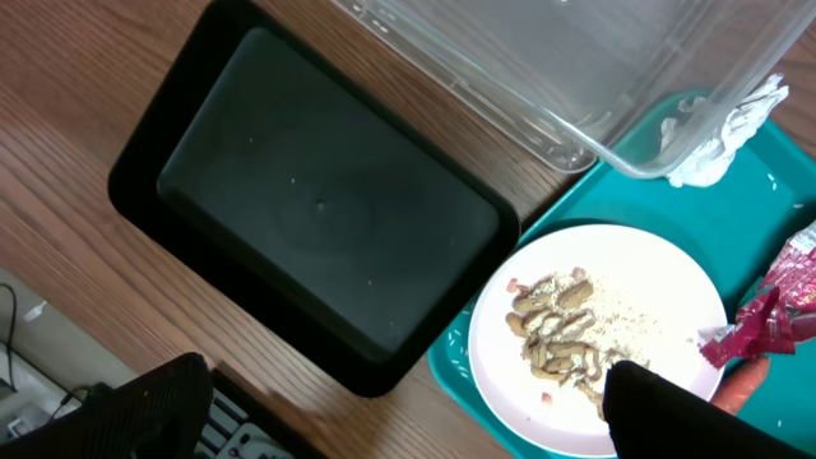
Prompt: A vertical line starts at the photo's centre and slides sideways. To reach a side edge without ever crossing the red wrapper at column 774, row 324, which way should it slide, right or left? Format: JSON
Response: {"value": "left"}

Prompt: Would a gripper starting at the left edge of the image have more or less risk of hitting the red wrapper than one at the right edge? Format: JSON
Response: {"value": "less"}

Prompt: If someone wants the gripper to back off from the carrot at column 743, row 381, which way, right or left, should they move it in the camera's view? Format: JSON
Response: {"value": "left"}

